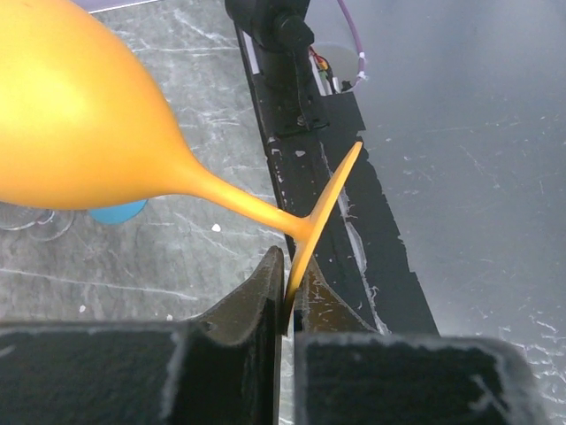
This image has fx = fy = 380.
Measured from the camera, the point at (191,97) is 52.4 centimetres away.
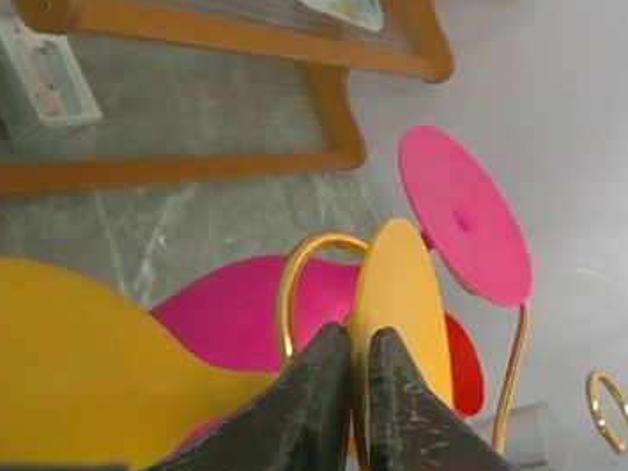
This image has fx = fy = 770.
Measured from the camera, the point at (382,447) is 8.6 centimetres away.
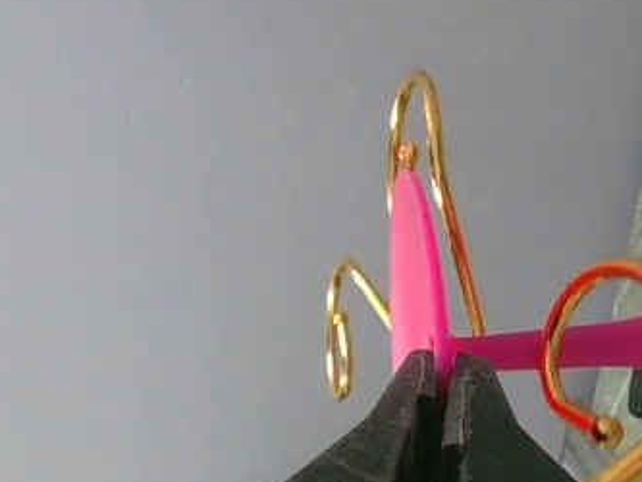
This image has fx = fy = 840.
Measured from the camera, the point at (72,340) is 77.1 centimetres away.
